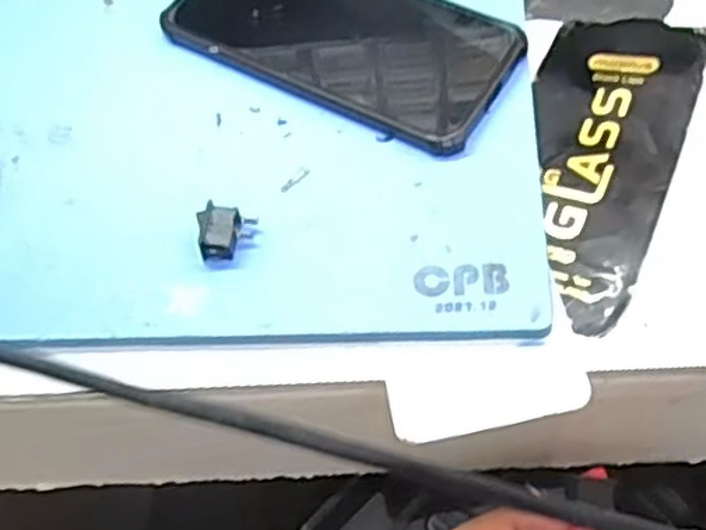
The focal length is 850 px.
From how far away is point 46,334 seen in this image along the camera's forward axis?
1.132ft

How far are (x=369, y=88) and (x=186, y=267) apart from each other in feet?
0.38

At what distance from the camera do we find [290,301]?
0.34 m

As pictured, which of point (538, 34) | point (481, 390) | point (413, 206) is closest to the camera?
point (481, 390)

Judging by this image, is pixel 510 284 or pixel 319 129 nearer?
pixel 510 284

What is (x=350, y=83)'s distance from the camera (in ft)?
1.28

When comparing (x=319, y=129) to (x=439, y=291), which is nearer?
(x=439, y=291)

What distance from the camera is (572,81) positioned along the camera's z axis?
38.8cm

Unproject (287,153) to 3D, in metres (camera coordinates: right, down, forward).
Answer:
(-0.029, -0.050, 0.378)

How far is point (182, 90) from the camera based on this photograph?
0.40m

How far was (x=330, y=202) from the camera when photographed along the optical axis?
361 millimetres

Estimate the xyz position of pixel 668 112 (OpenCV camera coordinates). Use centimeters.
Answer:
(13.8, -6.6, 36.1)

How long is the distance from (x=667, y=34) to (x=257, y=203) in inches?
8.02

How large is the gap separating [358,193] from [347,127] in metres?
0.04

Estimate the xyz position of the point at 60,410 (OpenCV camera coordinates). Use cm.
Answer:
(-11.4, 5.7, 34.6)

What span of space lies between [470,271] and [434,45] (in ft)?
0.39

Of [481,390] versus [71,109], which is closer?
[481,390]

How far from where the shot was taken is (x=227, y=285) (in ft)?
1.15

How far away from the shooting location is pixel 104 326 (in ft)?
1.13

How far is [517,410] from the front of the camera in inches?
12.41

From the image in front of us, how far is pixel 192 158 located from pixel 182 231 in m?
0.04

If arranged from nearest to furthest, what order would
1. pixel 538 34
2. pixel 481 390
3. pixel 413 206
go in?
1. pixel 481 390
2. pixel 413 206
3. pixel 538 34

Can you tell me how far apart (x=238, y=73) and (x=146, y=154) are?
0.188 ft
